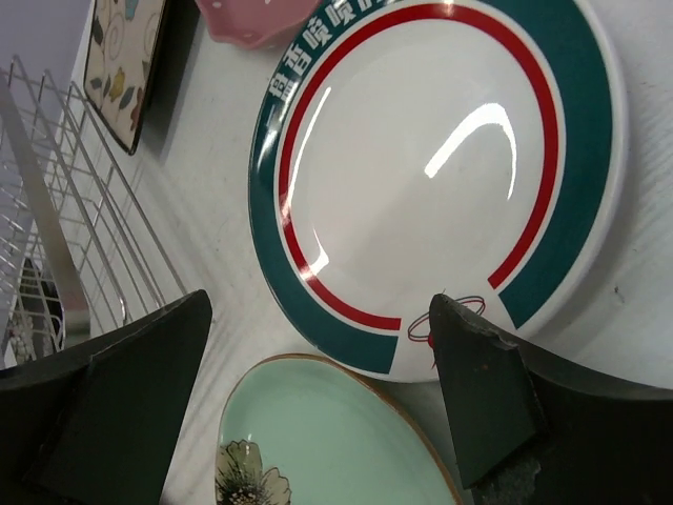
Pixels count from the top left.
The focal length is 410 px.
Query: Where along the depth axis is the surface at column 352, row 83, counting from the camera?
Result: 0.233 m
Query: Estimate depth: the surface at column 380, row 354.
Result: 0.201 m
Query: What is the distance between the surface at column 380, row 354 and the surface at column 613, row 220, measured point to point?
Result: 0.113 m
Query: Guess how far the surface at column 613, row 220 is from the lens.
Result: 0.153 m
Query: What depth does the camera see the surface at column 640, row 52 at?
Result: 0.147 m
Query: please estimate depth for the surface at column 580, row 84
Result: 0.142 m
